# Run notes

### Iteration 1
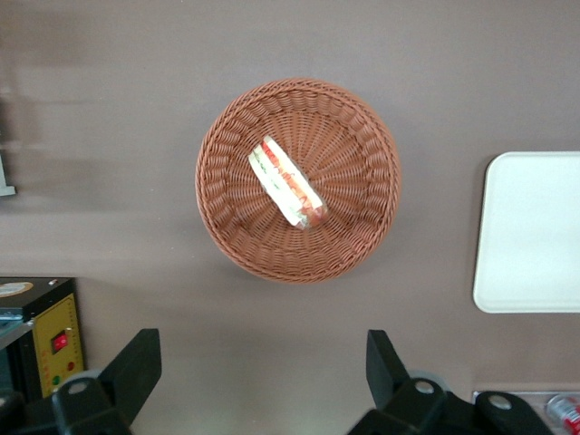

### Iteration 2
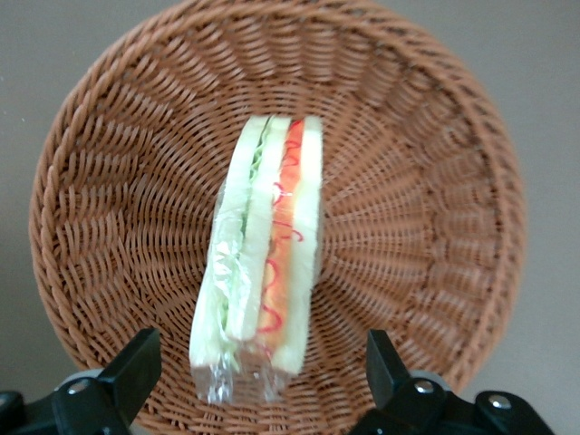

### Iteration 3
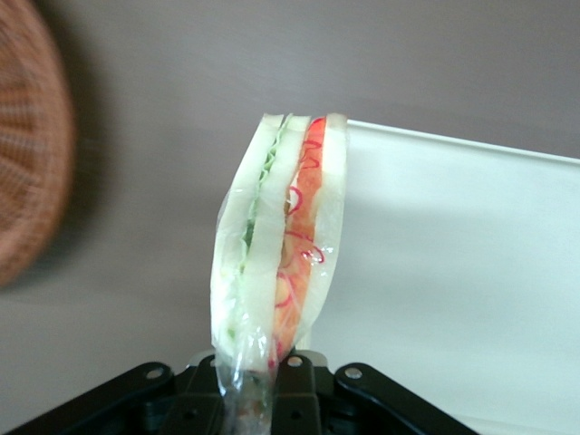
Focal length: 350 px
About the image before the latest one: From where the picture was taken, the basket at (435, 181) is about twenty-four centimetres away.
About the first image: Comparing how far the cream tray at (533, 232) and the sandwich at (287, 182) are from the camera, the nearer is the sandwich.
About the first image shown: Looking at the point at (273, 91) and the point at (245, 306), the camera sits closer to the point at (273, 91).
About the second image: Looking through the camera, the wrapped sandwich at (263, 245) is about sixteen centimetres away.
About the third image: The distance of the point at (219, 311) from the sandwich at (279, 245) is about three centimetres.
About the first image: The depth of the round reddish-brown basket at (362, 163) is fifty-four centimetres.
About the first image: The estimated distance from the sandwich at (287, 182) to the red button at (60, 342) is forty-four centimetres.
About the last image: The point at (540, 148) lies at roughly twenty-seven centimetres from the camera.
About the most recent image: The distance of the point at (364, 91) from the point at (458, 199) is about eleven centimetres.
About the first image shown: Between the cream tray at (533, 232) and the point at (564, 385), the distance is thirty centimetres.
